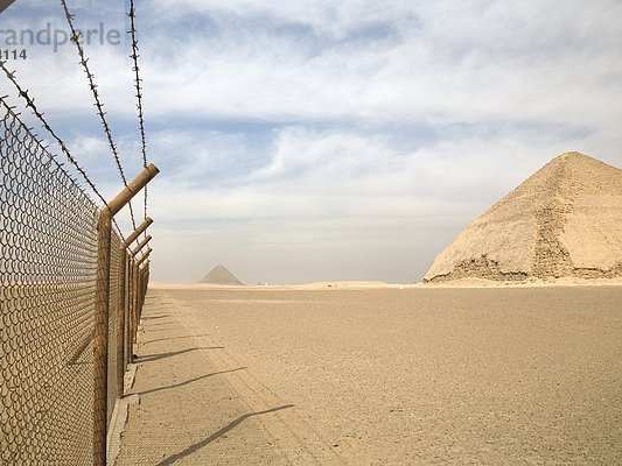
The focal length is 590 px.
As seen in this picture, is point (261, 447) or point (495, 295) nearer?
point (261, 447)

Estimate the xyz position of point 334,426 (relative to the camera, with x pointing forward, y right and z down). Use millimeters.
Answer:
(6503, 258, 2156)

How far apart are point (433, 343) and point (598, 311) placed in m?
12.6

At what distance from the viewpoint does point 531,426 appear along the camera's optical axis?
6581 mm

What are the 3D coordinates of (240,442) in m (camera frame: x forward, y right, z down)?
(5.82, -0.70, 2.09)

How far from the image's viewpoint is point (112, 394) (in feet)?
25.0

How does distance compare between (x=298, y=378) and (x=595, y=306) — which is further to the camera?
(x=595, y=306)

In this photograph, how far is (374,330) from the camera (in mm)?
17622

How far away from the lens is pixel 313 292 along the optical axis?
52.8 meters

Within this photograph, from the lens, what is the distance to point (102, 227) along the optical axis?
465cm

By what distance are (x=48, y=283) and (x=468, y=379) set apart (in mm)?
7854

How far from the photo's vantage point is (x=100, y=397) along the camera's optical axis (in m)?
4.32

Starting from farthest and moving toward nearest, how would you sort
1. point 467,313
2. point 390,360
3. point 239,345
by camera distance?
point 467,313 → point 239,345 → point 390,360

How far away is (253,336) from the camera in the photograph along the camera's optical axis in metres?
16.0

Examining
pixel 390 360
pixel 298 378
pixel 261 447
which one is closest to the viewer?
pixel 261 447

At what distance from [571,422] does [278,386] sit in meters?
4.08

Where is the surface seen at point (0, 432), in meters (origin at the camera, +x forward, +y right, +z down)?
(6.35, -3.41, 2.19)

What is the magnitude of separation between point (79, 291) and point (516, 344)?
11.8 m

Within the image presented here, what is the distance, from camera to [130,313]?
10.2 metres

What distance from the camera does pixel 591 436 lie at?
20.4 ft

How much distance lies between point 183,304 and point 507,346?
75.8 feet

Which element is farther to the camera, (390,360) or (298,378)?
(390,360)

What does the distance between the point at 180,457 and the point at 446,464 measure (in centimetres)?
241
